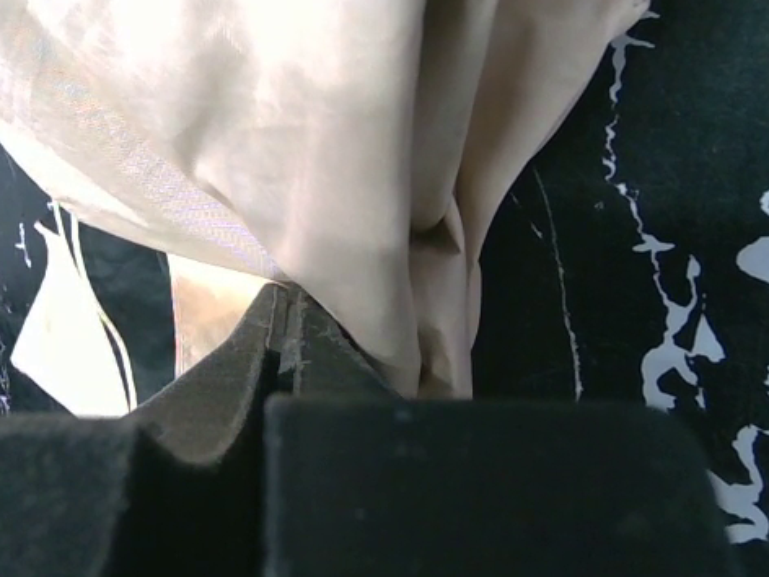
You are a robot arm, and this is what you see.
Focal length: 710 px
Measured at the fingertips, my distance to the fabric at (266, 20) is 64 mm.
